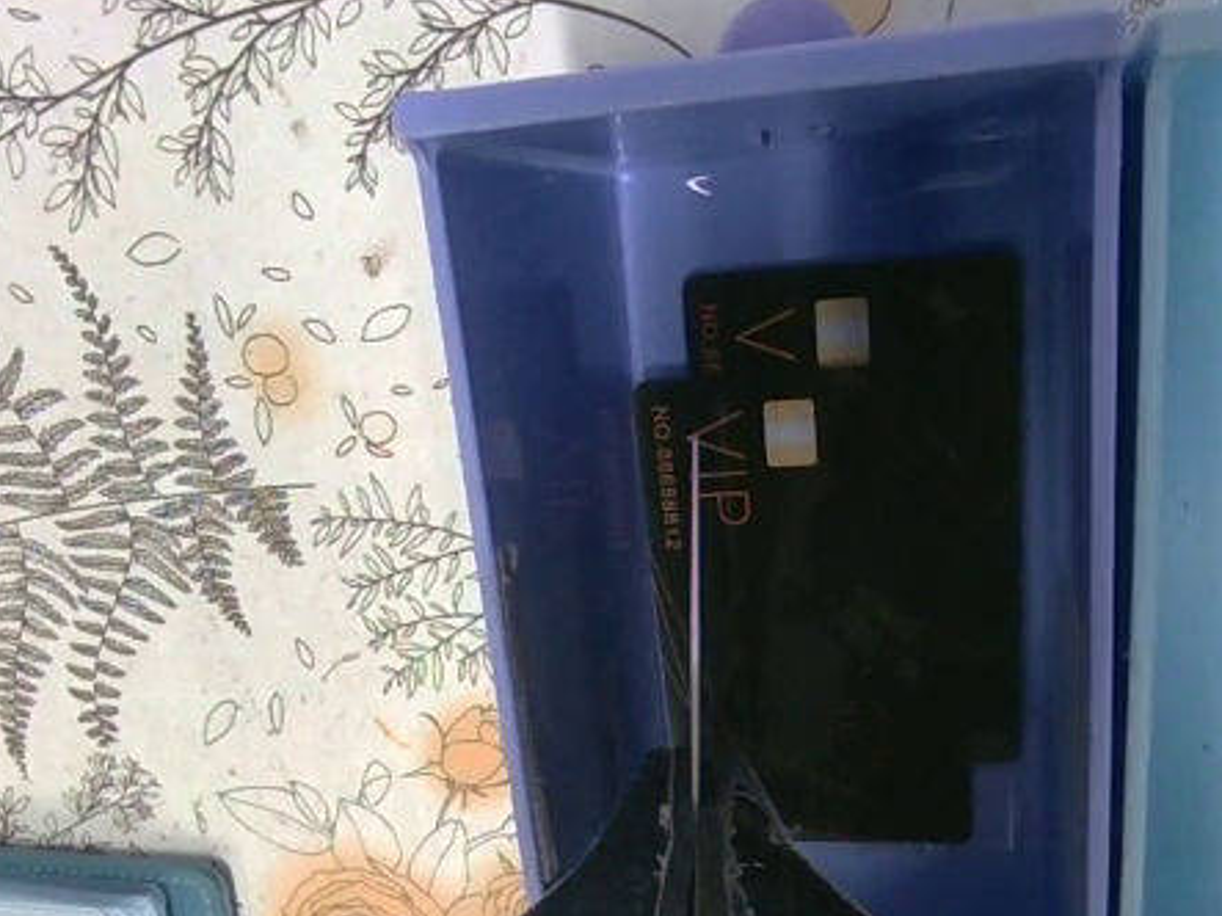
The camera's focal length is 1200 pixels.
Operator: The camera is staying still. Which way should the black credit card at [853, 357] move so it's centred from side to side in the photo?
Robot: left
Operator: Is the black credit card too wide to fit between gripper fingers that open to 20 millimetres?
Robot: yes
